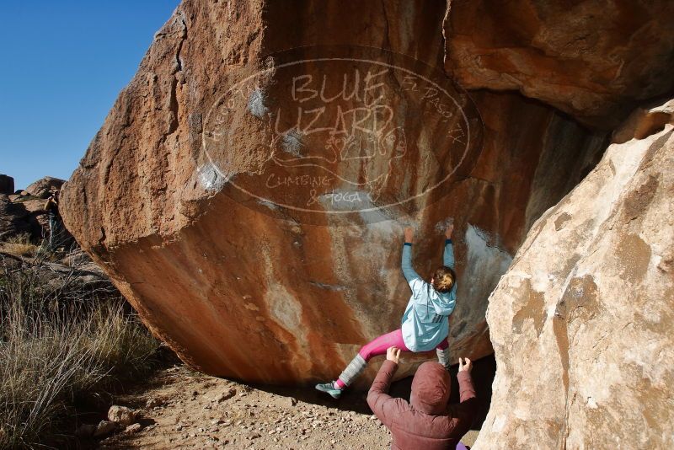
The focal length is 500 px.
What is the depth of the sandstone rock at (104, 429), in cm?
300.6
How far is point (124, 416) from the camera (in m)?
3.148
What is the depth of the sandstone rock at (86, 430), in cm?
301.0
